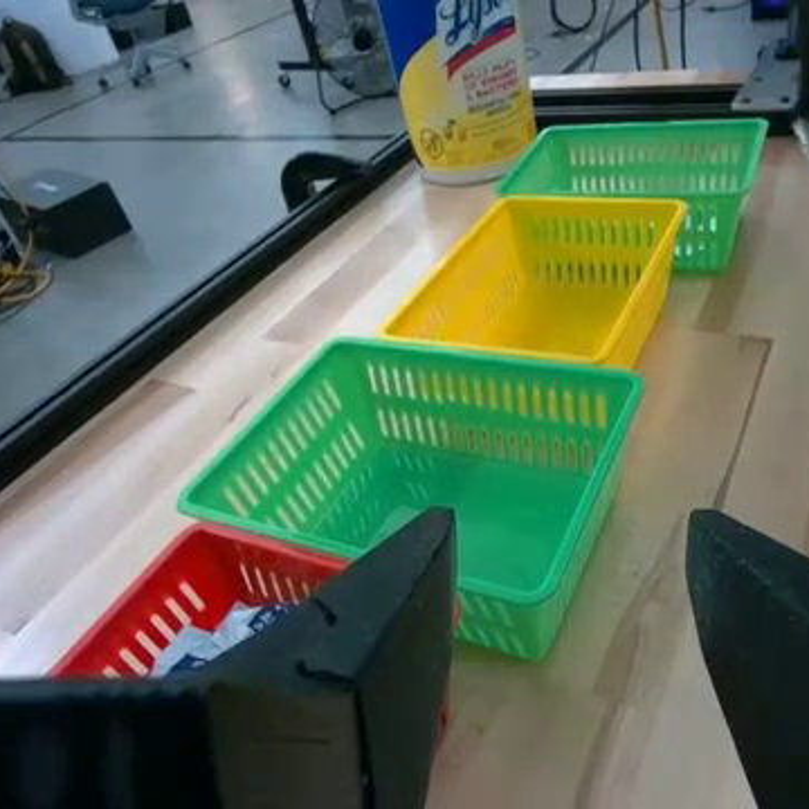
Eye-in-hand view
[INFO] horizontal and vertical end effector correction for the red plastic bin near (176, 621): 4.9 inches left and 3.9 inches down
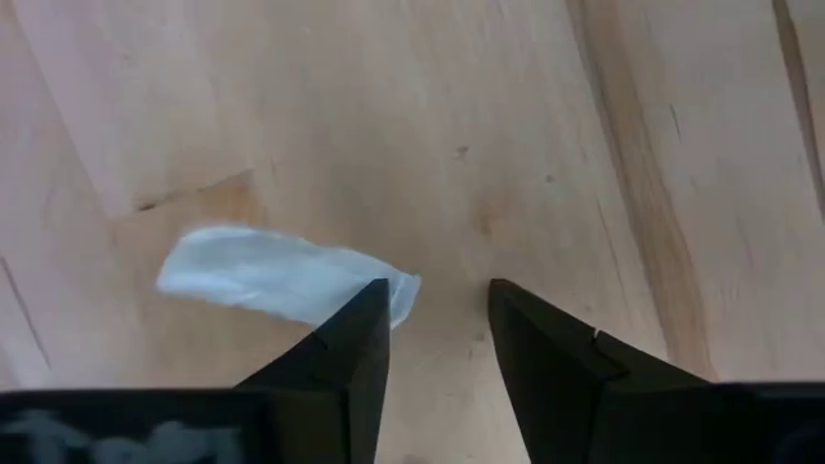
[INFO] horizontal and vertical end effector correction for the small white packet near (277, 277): 1.8 inches left and 0.2 inches up
